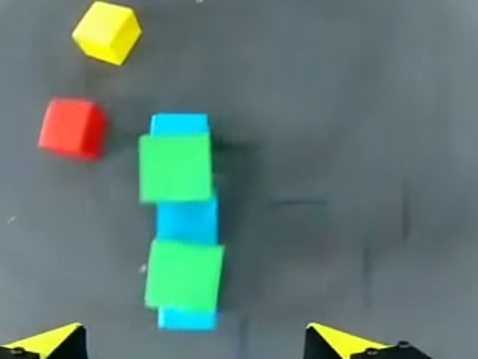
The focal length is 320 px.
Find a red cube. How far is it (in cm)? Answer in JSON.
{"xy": [72, 130], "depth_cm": 17.0}
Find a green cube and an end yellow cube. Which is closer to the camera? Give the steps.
Green cube: at (182, 271), depth ≈ 13.6 cm
End yellow cube: at (107, 34), depth ≈ 17.1 cm
Depths: 13.6 < 17.1
Closer to the camera: green cube
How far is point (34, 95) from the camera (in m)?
0.203
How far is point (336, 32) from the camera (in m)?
0.193
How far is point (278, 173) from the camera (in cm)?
19.2
